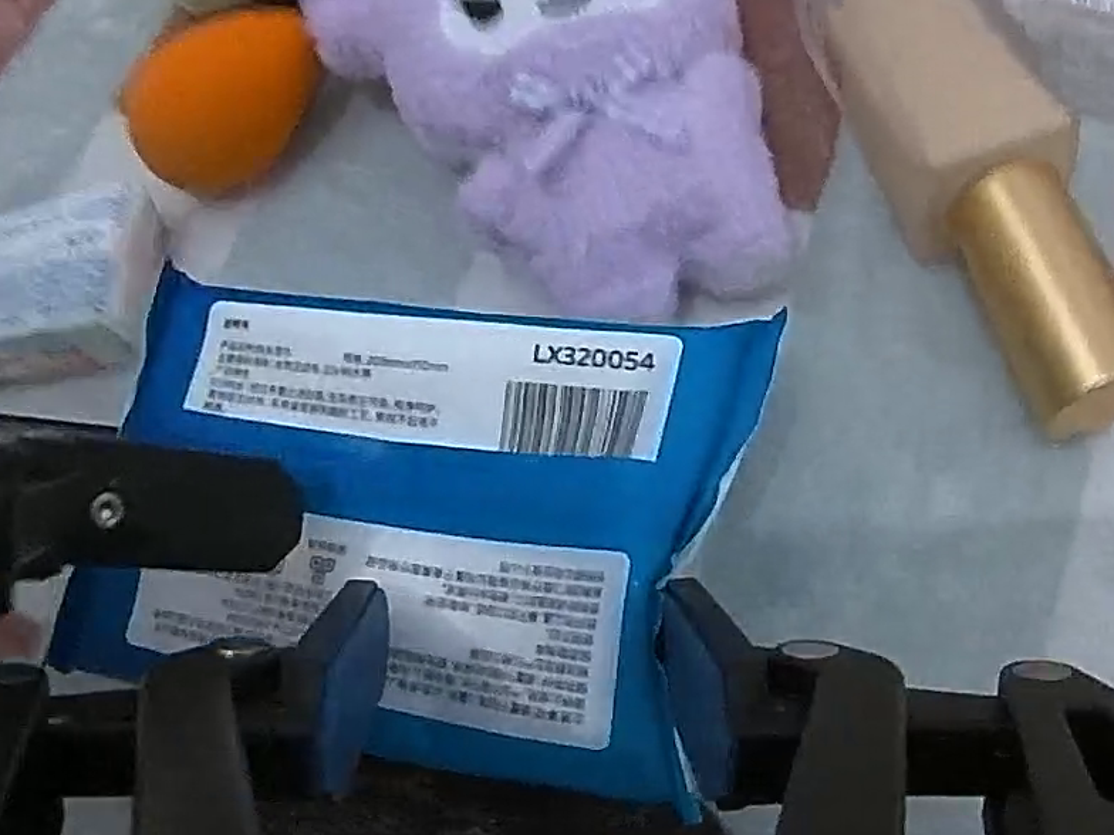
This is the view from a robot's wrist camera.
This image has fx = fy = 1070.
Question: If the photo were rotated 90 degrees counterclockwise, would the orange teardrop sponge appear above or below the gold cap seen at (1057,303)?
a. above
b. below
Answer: b.

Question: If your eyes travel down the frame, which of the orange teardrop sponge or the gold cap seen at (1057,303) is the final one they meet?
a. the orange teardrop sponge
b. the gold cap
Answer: b.

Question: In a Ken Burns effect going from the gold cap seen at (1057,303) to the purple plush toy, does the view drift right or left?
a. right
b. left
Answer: b.

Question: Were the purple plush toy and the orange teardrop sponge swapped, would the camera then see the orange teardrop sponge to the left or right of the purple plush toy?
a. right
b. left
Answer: a.

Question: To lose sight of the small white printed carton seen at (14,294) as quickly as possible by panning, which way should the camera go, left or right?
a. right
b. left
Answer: a.

